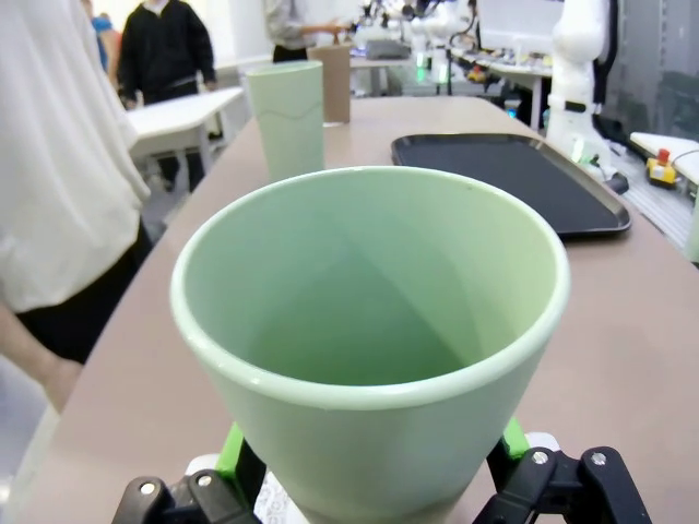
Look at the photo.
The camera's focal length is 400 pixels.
How big is the depth gap between the spot at [536, 75] and the spot at [664, 356]? Give it in mm.
Answer:
1770 millimeters
what is distance of the spot at [314, 429] to the camera
Give it in mm.
Answer:
61 millimeters
Compare the depth of the spot at [16, 373] and the spot at [60, 444]. Which is farther?
Answer:
the spot at [16, 373]
